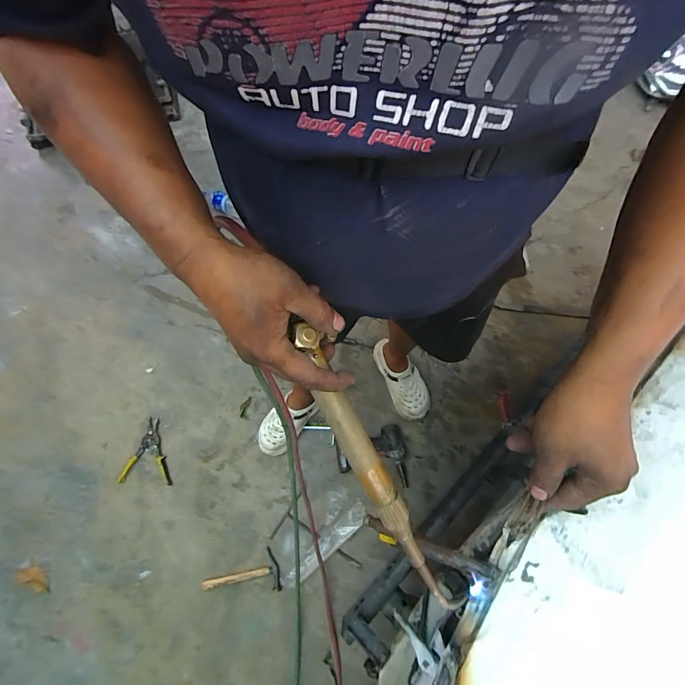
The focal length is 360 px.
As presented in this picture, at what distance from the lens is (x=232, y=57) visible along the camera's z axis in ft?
0.65

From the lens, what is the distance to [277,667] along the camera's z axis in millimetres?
1099

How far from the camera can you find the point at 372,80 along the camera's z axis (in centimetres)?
20.1

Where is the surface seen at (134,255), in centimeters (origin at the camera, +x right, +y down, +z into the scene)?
(-87.0, -36.6, 151.5)

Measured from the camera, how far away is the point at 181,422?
1.27 meters

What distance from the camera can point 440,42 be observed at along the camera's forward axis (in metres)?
0.17

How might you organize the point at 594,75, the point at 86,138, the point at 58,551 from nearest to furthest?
1. the point at 594,75
2. the point at 86,138
3. the point at 58,551

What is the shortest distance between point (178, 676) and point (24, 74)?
1427 millimetres

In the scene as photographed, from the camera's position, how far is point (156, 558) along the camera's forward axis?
3.736ft

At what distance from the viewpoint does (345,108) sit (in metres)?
0.22

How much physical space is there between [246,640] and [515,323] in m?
1.40

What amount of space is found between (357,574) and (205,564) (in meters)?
0.47

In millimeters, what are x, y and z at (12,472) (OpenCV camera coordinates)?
(-1062, 418, 1167)

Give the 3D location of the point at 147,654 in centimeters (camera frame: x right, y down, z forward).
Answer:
(-56.9, 91.1, 105.9)

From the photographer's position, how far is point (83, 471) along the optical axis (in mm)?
1217

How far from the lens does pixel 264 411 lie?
50.20 inches

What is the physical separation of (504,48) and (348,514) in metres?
1.22

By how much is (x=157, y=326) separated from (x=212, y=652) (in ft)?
3.53

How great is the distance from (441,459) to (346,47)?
1257 millimetres

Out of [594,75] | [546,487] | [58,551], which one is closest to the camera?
[594,75]

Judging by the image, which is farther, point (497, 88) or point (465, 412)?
point (465, 412)

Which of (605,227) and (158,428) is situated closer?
(158,428)

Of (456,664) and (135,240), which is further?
(135,240)
